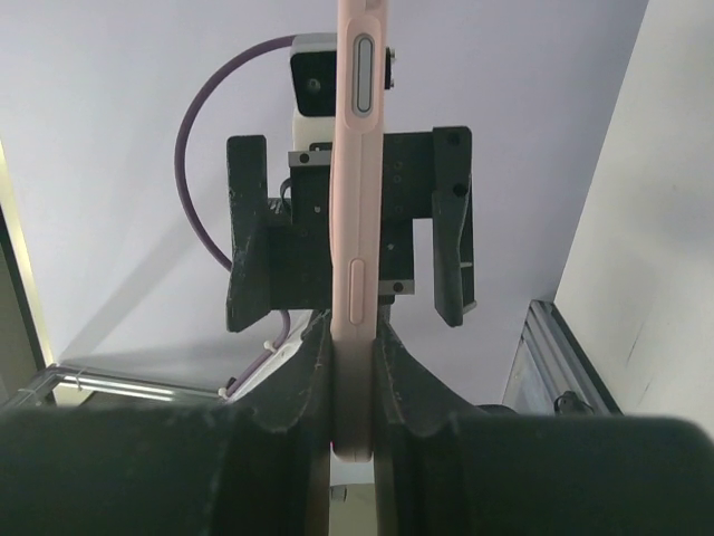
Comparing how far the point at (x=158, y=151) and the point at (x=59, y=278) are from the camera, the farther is the point at (x=59, y=278).
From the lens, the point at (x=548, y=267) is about 71.1 cm away.
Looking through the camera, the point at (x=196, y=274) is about 77.6 cm away.
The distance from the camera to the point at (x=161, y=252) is 76.4 cm.
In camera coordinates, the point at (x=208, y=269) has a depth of 76.9 cm.
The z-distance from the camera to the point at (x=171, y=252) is 76.2 cm.
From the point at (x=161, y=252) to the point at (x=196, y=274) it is 7.1 cm.
